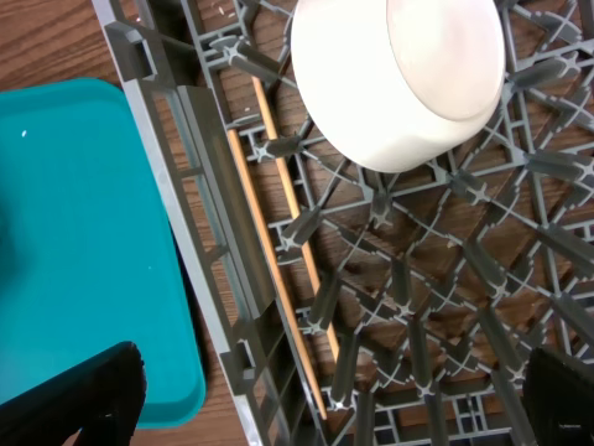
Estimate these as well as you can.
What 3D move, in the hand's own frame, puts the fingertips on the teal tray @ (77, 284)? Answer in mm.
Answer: 233 millimeters to the left, 130 millimeters down, 230 millimeters forward
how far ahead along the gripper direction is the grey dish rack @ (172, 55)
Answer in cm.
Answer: About 20.3 centimeters
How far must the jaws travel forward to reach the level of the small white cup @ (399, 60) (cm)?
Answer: About 11.5 centimeters
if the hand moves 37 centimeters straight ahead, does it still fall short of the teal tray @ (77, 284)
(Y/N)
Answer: N
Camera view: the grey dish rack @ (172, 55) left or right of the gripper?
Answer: Left
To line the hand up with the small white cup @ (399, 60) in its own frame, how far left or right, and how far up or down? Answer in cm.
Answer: 2.8 centimeters to the right, 6.3 centimeters up
